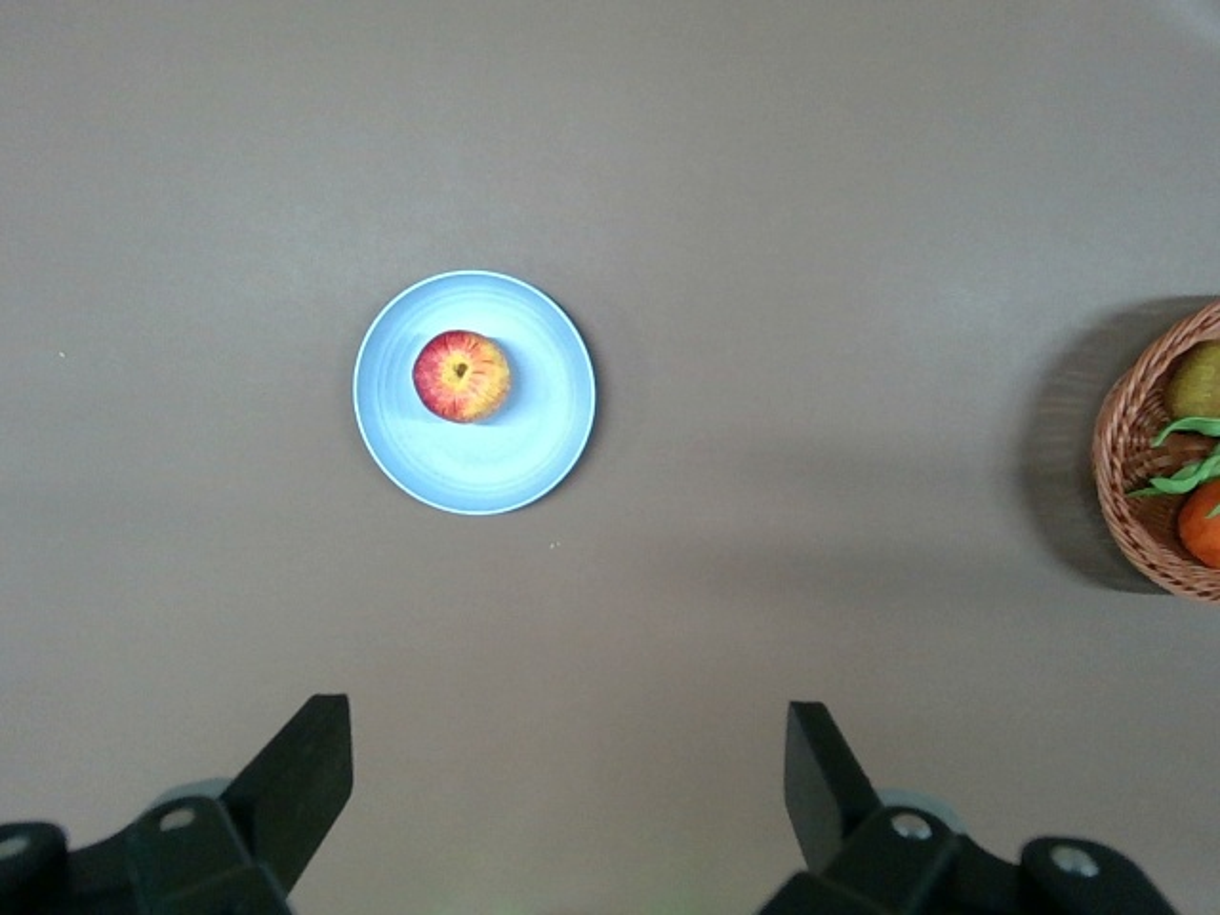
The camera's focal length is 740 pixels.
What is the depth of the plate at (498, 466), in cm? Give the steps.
True size: about 19.8 cm
Edge pixels: (473, 271), (473, 513)
Size in pixels = 513 - 271 = 242 px
Distance = focal length * true size / size in pixels = 740 * 19.8 / 242 = 60.5 cm
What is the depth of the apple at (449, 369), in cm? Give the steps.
True size: about 7.2 cm
Edge pixels: (419, 355), (504, 397)
Size in pixels = sqrt((504 - 419)^2 + (397 - 355)^2) = 95 px
Distance = focal length * true size / size in pixels = 740 * 7.2 / 95 = 56.1 cm
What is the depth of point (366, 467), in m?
0.638
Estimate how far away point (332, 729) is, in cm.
14.1
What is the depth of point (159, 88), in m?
0.602
